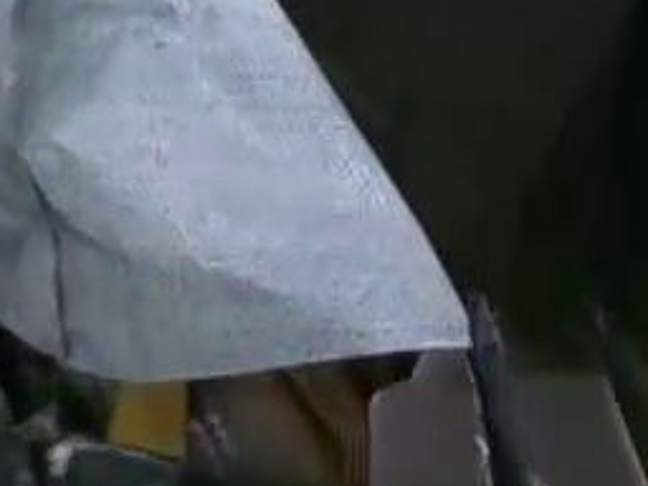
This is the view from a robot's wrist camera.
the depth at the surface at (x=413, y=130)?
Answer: Roughly 448 millimeters.
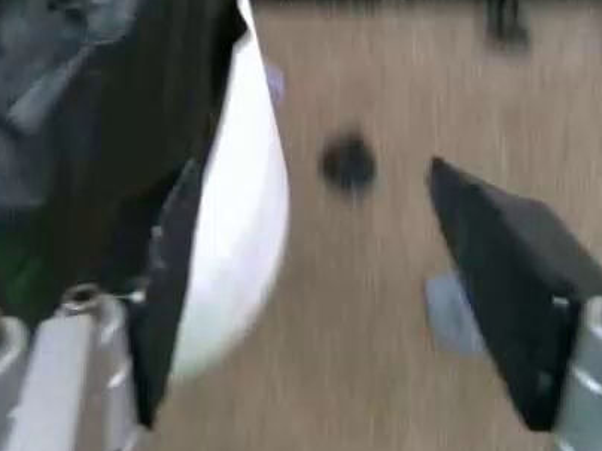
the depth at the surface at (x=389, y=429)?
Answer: Roughly 463 millimeters.
